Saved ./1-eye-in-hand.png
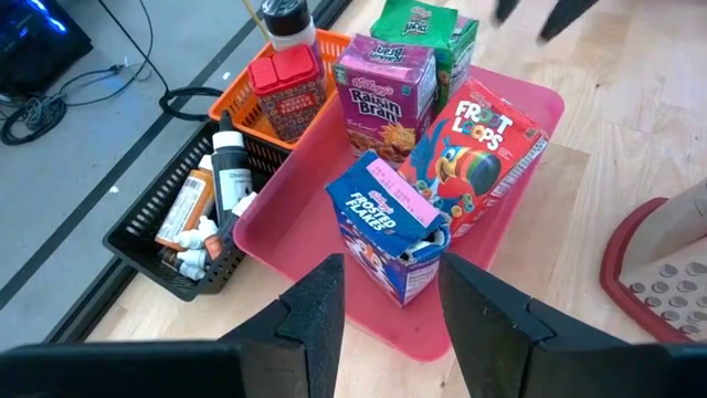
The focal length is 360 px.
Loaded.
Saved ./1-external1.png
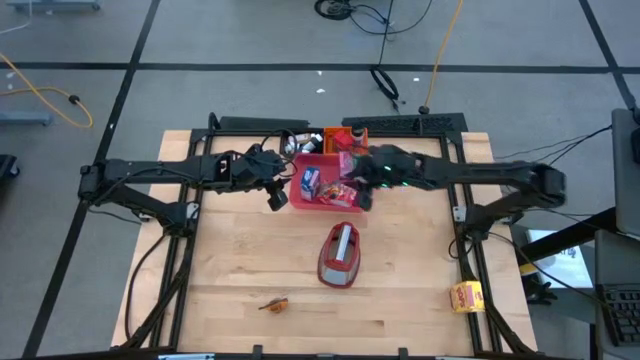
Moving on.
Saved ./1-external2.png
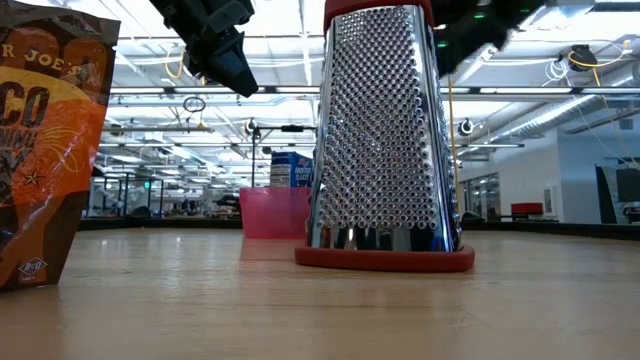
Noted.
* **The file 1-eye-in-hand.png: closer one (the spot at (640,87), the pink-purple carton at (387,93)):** The pink-purple carton at (387,93).
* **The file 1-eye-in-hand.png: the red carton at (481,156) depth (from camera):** 10.7 inches.
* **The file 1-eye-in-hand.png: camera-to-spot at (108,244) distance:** 12.1 inches.
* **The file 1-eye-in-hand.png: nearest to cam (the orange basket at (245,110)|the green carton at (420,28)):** The green carton.
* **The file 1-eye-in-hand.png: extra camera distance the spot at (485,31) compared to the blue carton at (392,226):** 9.2 inches.
